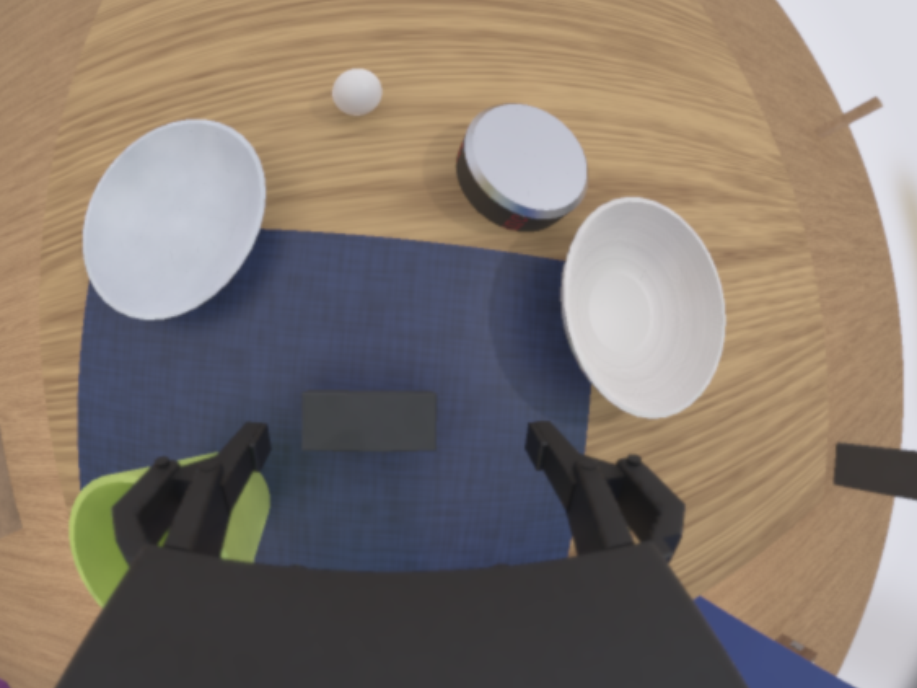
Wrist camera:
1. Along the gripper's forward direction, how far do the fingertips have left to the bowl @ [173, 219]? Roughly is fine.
5 in
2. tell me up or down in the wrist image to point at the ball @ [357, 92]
Up
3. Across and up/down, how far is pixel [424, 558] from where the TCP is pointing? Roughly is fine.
Right by 1 in, down by 5 in
